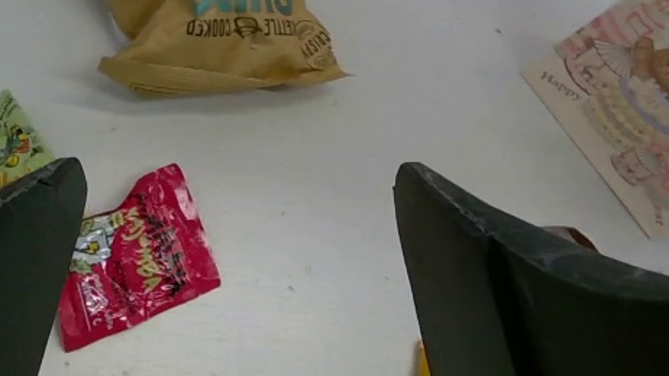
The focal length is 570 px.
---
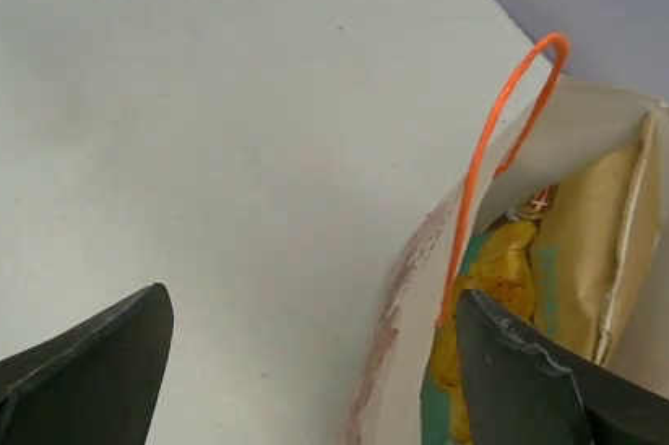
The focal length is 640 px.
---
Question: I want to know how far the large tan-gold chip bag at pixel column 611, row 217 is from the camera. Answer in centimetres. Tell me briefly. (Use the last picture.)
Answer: Maybe 30.3 centimetres.

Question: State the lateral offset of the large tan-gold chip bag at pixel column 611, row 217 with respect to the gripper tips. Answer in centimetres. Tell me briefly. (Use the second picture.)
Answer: It's 13.5 centimetres to the right.

